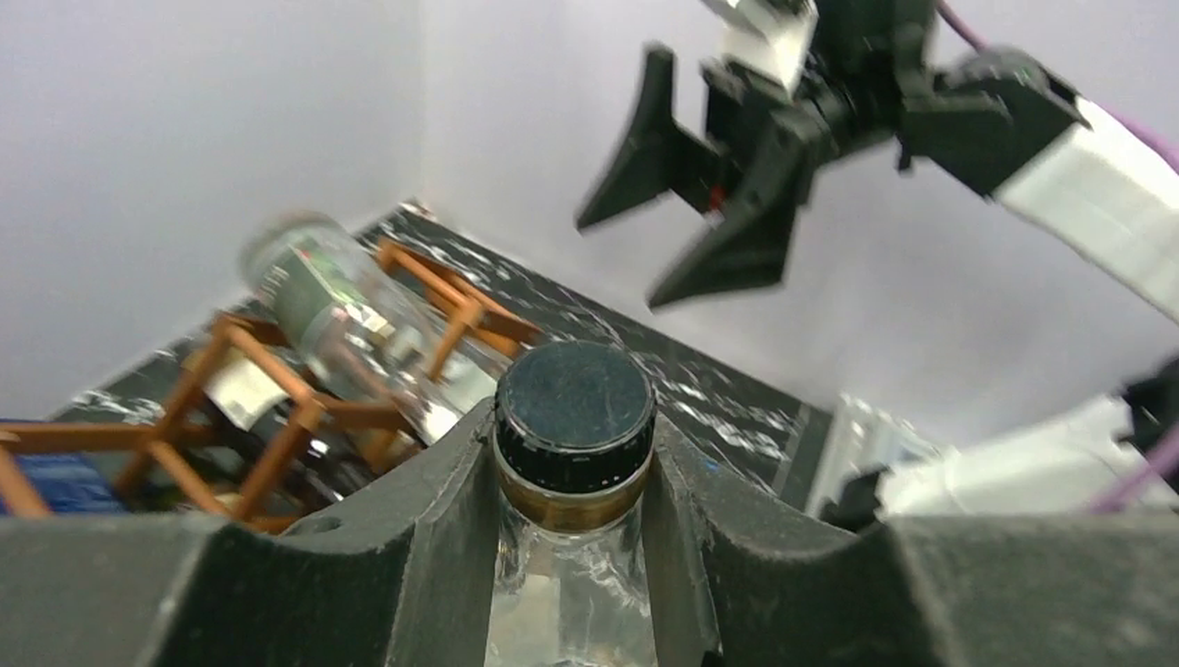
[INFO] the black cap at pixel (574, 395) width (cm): 3
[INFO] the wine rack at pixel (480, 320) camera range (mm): 507
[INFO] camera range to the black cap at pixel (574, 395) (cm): 11
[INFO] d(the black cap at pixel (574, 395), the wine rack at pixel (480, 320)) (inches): 16
